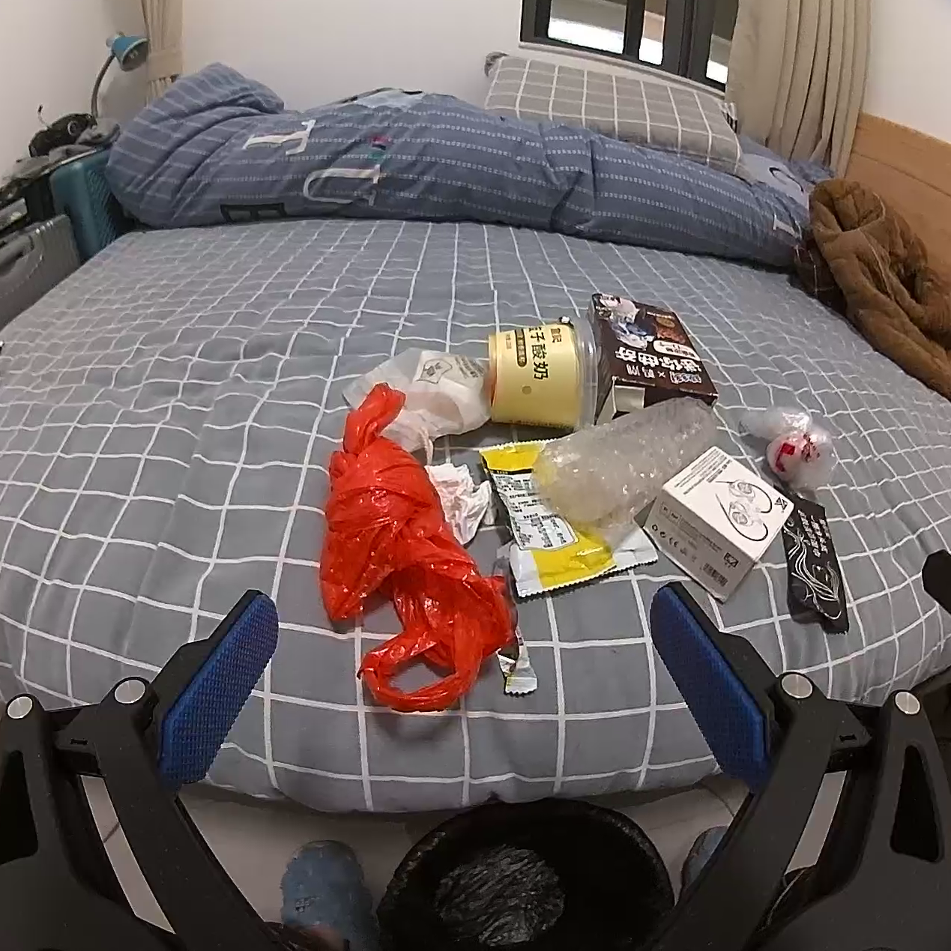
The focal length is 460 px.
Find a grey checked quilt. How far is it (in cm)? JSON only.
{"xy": [139, 475], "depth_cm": 27.0}
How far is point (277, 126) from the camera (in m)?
0.690
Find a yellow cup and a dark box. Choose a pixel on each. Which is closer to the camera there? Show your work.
Yellow cup: pixel (539, 370), depth: about 29.4 cm
Dark box: pixel (647, 357), depth: about 34.2 cm
Comparison: 29.4 < 34.2
Closer to the camera: yellow cup
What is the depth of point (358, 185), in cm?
72.5
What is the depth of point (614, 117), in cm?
76.0
